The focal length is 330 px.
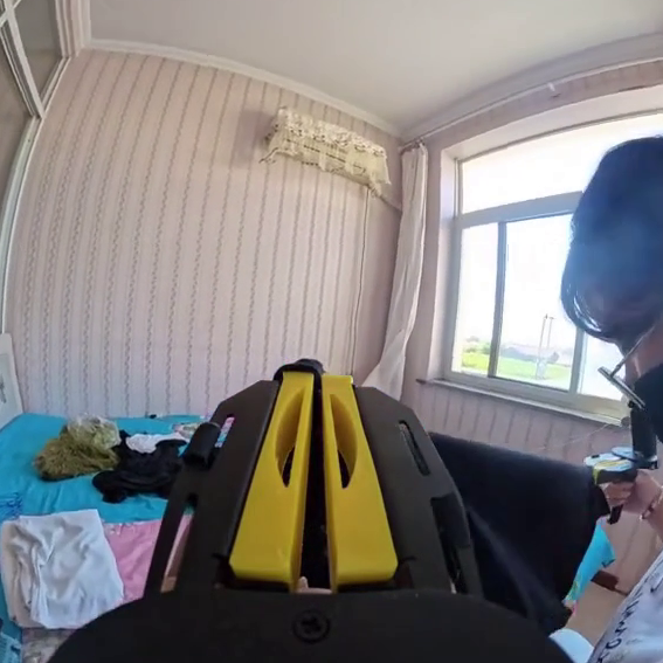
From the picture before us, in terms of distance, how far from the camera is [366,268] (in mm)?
2702

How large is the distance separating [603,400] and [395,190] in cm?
230.8

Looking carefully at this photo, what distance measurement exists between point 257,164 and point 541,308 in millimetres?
2183

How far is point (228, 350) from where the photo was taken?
2139 mm

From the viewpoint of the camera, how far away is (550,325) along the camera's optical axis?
1.916 meters

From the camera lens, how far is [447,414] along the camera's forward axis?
2.300 meters

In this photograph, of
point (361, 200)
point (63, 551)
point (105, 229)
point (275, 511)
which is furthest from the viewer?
point (361, 200)

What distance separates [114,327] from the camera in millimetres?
1728

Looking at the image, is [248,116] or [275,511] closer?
[275,511]

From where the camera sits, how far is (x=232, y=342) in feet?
7.059

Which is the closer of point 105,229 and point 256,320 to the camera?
point 105,229

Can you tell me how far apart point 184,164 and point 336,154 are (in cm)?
108.2

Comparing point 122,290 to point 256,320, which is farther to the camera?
point 256,320

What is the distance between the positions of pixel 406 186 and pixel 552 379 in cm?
198.3

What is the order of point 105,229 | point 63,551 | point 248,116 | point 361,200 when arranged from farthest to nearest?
point 361,200, point 248,116, point 105,229, point 63,551

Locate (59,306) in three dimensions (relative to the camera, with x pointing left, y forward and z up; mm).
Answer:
(1586, 1535, 186)

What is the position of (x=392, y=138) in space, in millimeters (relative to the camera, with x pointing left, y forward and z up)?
(-565, 2783, 1803)

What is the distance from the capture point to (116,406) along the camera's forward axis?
5.734 feet

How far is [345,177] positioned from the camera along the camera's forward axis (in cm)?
249.4

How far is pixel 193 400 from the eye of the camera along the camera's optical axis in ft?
6.645

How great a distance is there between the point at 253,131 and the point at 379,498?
2580mm

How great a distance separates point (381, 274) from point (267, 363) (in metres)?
1.238

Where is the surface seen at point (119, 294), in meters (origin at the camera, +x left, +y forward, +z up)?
(1.265, 1.740, 0.251)
